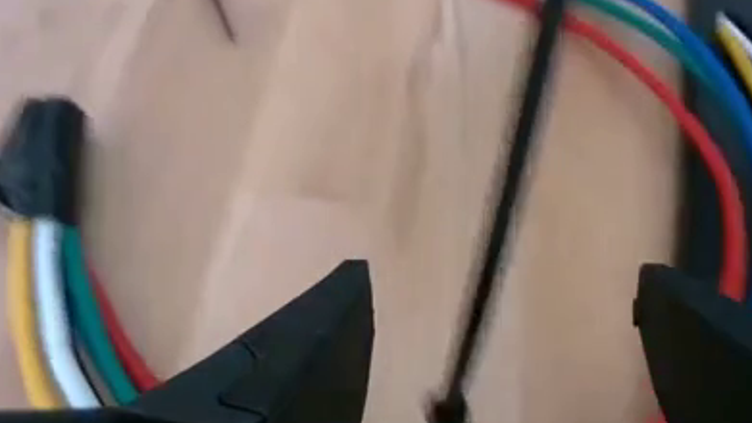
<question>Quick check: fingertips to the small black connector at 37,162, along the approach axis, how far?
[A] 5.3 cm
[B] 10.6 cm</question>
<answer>A</answer>
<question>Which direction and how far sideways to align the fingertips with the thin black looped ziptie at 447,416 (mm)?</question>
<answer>13 mm to the left</answer>
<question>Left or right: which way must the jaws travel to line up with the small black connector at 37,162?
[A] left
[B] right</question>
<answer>A</answer>
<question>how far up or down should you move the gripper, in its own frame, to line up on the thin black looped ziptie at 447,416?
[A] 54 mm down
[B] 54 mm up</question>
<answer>A</answer>
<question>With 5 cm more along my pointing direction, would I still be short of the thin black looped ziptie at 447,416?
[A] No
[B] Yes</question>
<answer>A</answer>
